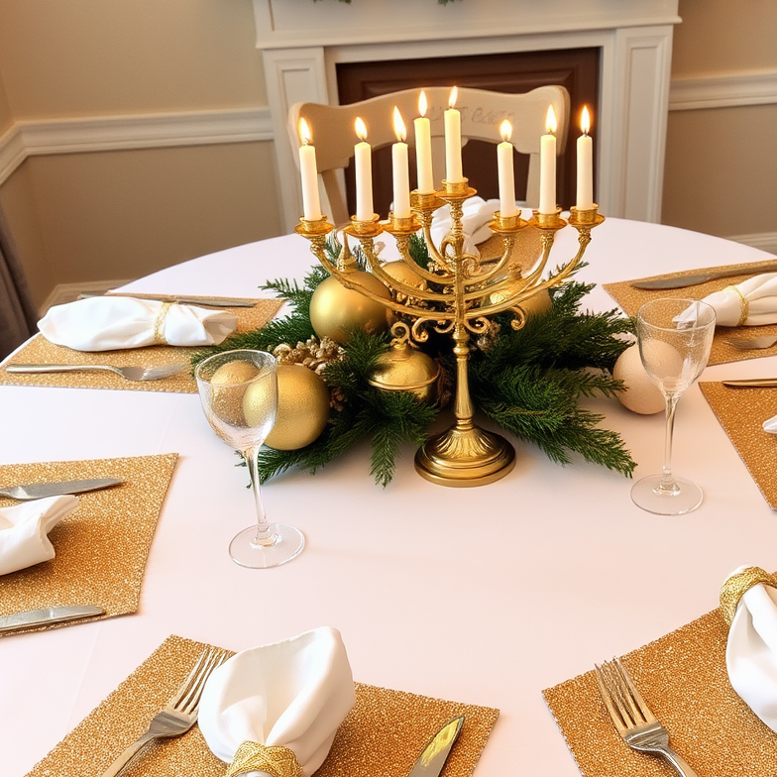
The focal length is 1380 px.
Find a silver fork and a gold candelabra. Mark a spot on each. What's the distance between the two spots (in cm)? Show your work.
Silver fork: pixel (657, 740), depth ≈ 86.8 cm
Gold candelabra: pixel (454, 305), depth ≈ 112.2 cm
Difference across the image ≈ 32.5 cm
Depth difference = 112.2 − 86.8 = 25.4 cm
Distance = √(difference across the image² + depth difference²) = √(32.5² + 25.4²) = 41.2 cm
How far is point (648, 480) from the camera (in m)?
1.126
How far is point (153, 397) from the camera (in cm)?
129.0
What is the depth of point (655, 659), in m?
0.938
